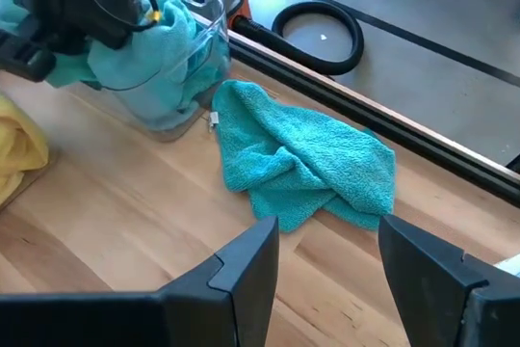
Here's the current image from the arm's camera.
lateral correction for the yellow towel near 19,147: left
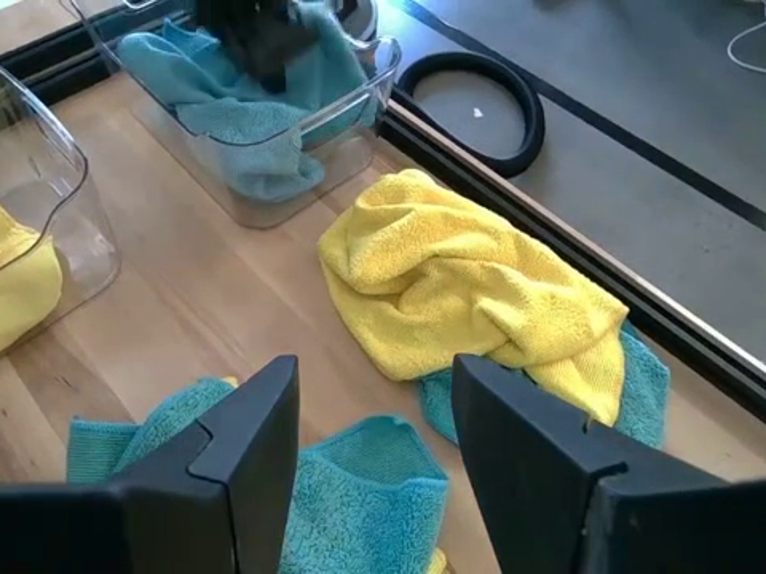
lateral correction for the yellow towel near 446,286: right
